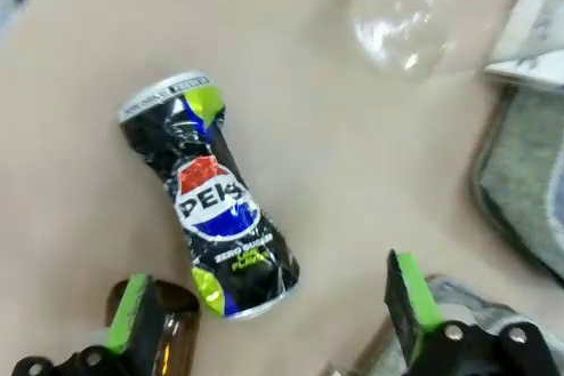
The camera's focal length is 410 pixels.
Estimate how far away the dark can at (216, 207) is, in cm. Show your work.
True span ≈ 12.8 cm
Opposite edges: (158, 84), (265, 310)
Span in pixels = √((265 - 158)² + (310 - 84)²) = 250 px
Distance = focal length × true span / span in pixels = 410 × 12.8 / 250 = 21.0 cm
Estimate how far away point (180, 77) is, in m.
0.201
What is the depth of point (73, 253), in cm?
24.1
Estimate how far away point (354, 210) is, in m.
0.269
